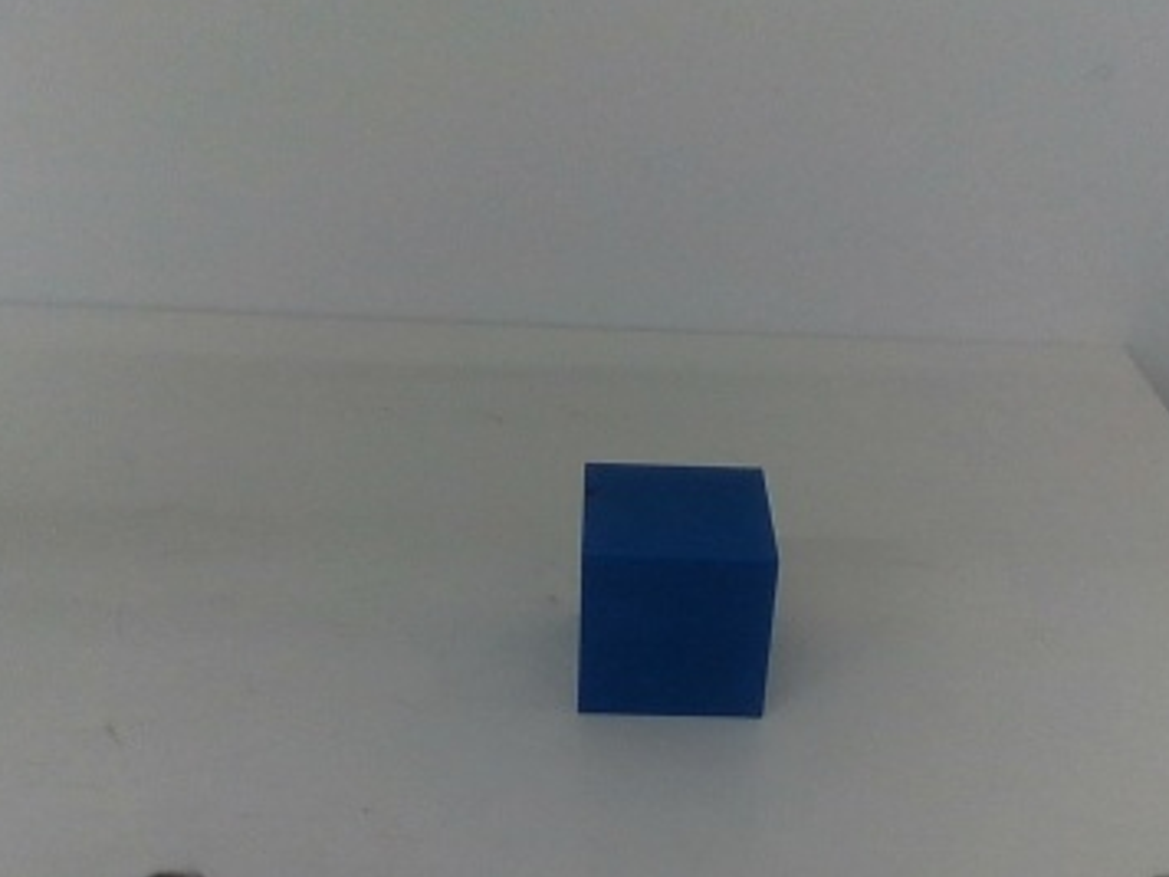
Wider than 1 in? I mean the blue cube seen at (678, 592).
yes
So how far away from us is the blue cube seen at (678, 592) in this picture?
38.0 cm
